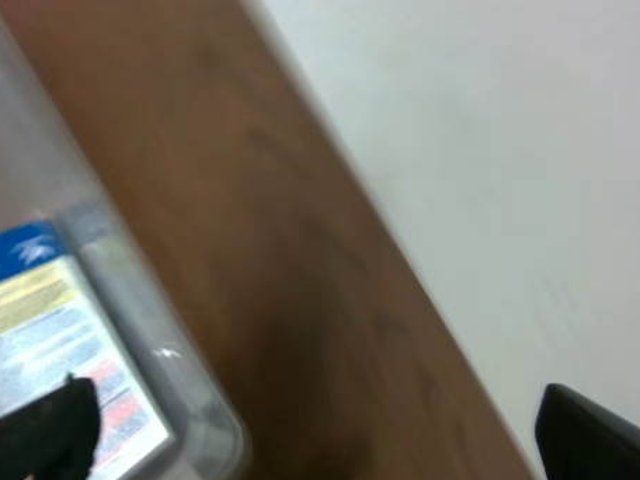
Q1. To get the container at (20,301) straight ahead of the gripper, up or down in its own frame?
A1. Down

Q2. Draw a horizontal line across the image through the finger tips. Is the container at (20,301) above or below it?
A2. Above

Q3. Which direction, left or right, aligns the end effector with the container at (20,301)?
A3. Left

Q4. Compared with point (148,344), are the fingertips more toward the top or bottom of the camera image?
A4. Bottom

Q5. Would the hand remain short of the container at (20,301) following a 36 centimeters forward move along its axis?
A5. No

